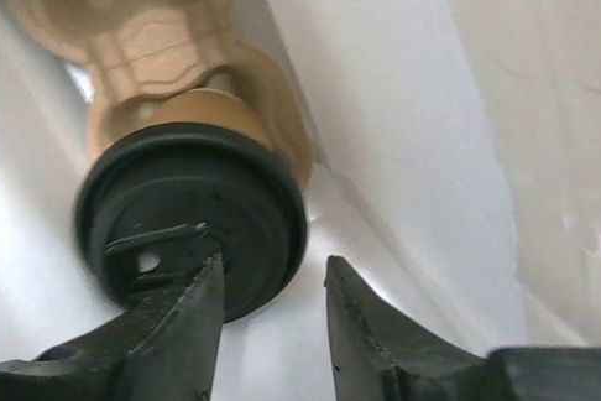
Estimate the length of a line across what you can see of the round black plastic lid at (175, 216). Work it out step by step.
Real size ≈ 8.6 cm
Opposite edges: (76, 202), (305, 236)
Size in pixels = √((305 - 76)² + (236 - 202)²) = 232 px
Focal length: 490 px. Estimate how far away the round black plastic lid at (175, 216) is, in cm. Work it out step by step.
Depth = focal length · real size / size in pixels = 490 · 8.6 / 232 = 18.2 cm
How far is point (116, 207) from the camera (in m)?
0.168
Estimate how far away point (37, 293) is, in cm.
27.3
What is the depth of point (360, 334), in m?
0.086
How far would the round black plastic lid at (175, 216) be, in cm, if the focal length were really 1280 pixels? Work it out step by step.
Depth = focal length · real size / size in pixels = 1280 · 8.6 / 232 = 47.4 cm
